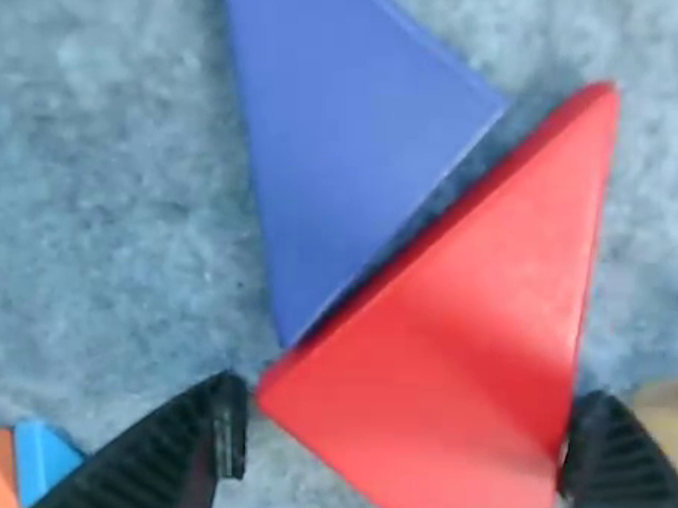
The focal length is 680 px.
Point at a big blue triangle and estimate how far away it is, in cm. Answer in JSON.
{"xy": [334, 158], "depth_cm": 9.0}
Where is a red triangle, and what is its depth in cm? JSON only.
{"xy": [454, 355], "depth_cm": 9.8}
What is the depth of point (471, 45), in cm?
9.3
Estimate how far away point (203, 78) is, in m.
0.095
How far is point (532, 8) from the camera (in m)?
0.091
